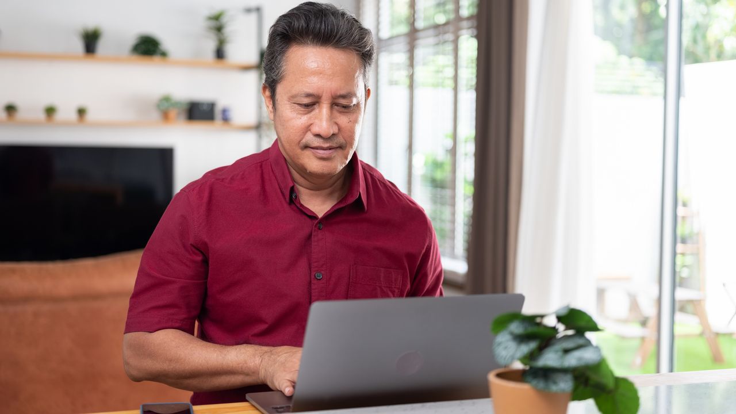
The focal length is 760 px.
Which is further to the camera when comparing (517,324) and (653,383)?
(653,383)

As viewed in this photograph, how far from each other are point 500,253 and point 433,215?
1252mm

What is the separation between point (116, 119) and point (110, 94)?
19 centimetres

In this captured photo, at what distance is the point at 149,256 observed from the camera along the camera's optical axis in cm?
139

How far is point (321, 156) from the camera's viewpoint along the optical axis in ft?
4.54

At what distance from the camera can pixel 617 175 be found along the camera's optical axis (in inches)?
135

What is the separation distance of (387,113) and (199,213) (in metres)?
4.42

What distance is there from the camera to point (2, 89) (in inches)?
214

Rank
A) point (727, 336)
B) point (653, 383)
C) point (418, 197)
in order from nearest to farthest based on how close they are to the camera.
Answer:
point (653, 383) → point (727, 336) → point (418, 197)

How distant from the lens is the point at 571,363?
2.52ft

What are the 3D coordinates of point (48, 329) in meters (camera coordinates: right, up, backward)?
(-0.88, -0.34, -2.08)

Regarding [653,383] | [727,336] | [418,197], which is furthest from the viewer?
[418,197]

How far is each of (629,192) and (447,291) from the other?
68.1 inches

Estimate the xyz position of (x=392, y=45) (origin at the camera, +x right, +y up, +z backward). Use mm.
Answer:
(179, 1183, -5570)

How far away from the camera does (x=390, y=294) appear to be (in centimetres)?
154

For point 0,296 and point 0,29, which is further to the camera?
point 0,29

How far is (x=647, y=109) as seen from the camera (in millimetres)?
3299

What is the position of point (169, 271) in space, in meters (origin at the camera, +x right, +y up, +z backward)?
(-0.36, -0.12, -1.38)

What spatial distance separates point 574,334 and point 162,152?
509 centimetres

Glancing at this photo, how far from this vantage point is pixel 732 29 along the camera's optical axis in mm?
2861

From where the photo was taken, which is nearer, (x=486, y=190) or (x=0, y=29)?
(x=486, y=190)

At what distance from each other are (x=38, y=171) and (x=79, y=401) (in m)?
3.65

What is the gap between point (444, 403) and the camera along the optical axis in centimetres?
105
